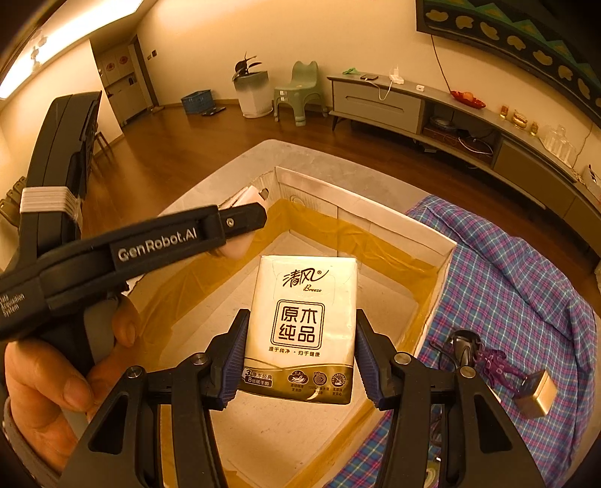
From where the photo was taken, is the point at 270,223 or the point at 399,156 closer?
the point at 270,223

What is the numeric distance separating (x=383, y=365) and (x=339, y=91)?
1.593 meters

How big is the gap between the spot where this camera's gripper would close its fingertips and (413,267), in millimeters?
155

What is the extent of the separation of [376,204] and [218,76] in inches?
119.43

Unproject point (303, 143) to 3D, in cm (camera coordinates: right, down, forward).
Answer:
(2.3, -76.3, 146.7)

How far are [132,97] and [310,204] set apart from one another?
5434 millimetres

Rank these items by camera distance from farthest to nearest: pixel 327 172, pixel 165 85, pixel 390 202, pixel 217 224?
1. pixel 165 85
2. pixel 327 172
3. pixel 390 202
4. pixel 217 224

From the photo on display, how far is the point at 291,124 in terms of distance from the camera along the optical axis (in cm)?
170.5

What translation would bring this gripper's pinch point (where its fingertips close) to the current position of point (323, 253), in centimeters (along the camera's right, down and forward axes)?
(3.2, -3.7, 19.5)

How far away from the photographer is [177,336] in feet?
0.818

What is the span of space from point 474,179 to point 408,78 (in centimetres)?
79.8

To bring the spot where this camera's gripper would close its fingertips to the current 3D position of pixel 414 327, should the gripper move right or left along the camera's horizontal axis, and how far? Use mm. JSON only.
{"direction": "right", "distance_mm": 108}

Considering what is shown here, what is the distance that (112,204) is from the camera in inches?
55.74

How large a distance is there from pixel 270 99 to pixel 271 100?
0.011m

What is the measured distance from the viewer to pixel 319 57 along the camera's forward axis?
1317mm

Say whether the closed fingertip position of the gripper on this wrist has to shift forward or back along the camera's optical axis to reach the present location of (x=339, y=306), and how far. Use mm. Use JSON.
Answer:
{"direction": "back", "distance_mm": 26}

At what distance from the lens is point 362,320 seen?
101mm

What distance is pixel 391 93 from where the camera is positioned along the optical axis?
3.293 ft

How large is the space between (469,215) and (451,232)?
1.77 inches

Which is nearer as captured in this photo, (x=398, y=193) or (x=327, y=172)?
(x=398, y=193)

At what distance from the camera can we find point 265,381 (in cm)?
9.0

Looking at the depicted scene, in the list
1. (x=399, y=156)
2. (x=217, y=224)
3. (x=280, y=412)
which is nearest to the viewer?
(x=217, y=224)

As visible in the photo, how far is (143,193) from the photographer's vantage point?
1.405 meters

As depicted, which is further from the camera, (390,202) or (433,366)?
(390,202)

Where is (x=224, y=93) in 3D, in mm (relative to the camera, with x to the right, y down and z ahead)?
(-953, -2013, 2262)

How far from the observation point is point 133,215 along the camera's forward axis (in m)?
1.249

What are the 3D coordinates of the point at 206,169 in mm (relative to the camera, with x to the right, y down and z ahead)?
(-653, -595, 1438)
